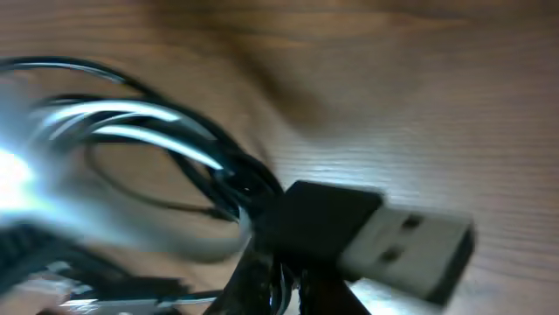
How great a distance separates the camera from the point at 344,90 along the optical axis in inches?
8.22

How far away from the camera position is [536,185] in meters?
0.176

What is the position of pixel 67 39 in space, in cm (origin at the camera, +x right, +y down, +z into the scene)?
(-23.4, -13.0, 31.4)

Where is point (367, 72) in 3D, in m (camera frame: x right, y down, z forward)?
(0.064, -0.059, 0.200)

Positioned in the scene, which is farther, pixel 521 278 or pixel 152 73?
pixel 152 73

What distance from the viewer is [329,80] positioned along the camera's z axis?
8.31 inches

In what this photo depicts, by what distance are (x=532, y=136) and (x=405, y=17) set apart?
106 mm

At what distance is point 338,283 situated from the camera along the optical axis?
0.063 meters

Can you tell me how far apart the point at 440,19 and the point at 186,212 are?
0.887 feet

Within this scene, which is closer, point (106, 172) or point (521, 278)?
point (521, 278)

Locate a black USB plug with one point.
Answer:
(367, 232)

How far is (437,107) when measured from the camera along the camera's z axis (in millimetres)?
188

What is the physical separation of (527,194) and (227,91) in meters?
0.229

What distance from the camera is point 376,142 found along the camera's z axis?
0.683ft

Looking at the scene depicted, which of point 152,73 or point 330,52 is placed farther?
point 152,73

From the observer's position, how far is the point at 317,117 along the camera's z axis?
222 millimetres

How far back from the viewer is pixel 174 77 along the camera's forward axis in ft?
0.876

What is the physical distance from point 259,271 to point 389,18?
185 millimetres
